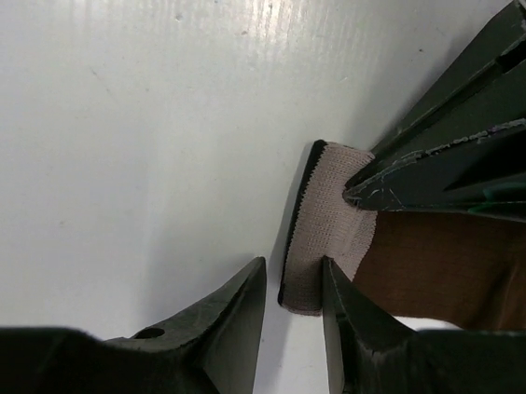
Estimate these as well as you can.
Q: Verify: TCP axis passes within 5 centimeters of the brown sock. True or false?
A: false
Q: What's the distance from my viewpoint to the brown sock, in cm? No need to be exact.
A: 20
